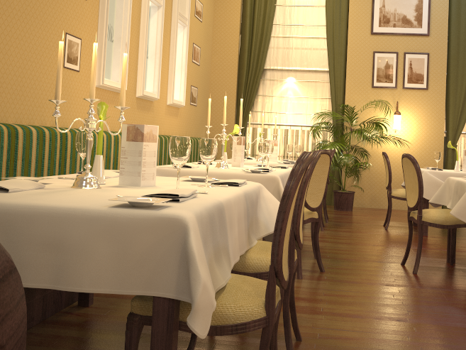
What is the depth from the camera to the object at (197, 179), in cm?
335.1
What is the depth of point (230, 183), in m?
3.21
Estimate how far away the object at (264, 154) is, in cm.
516.4
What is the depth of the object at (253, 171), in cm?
481.2
